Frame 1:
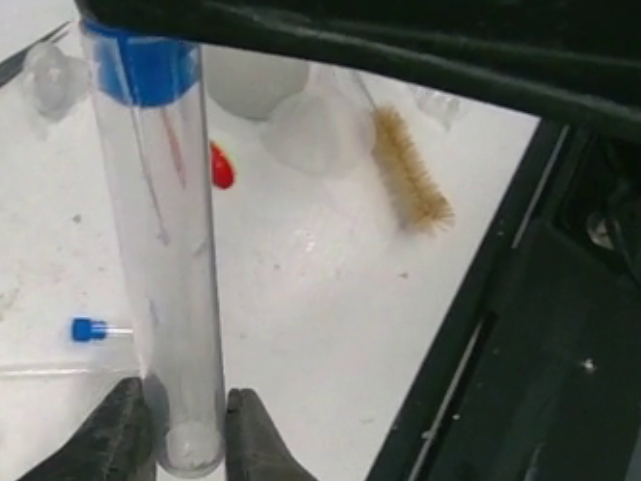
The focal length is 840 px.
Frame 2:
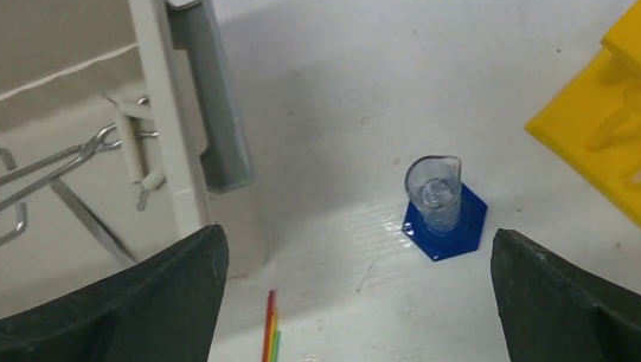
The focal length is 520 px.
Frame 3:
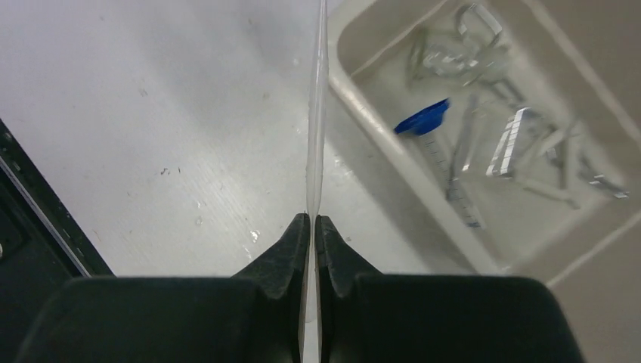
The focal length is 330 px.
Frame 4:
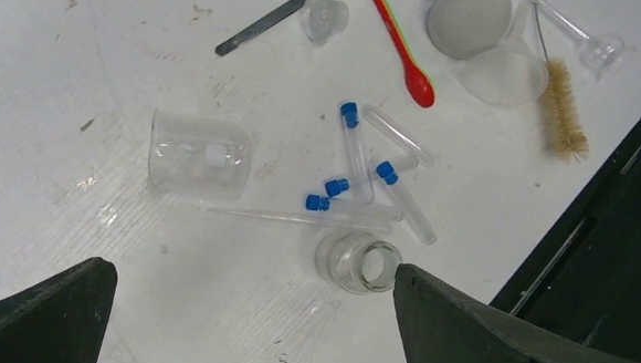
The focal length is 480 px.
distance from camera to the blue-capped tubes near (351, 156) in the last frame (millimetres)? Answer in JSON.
{"result_mm": 397}
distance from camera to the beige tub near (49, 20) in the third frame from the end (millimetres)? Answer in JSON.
{"result_mm": 330}
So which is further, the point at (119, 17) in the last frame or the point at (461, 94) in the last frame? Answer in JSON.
{"result": "point at (461, 94) in the last frame"}
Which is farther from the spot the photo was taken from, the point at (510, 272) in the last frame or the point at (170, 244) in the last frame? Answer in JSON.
{"result": "point at (510, 272) in the last frame"}
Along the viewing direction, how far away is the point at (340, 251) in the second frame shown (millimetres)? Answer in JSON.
{"result_mm": 354}
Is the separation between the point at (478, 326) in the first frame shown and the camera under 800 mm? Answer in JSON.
{"result": true}
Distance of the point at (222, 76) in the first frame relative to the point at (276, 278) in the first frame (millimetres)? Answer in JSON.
{"result_mm": 126}
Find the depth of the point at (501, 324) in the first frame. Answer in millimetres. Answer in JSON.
{"result_mm": 571}
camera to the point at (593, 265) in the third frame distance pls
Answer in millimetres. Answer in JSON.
{"result_mm": 280}
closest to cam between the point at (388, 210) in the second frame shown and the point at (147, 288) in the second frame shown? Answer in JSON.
{"result": "point at (147, 288) in the second frame shown"}
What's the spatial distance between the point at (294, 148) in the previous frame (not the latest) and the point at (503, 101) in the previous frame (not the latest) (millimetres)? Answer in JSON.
{"result_mm": 216}
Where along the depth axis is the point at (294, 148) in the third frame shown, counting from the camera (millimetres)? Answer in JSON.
{"result_mm": 334}
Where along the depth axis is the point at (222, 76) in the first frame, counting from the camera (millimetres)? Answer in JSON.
{"result_mm": 507}
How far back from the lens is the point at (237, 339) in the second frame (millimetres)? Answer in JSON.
{"result_mm": 364}
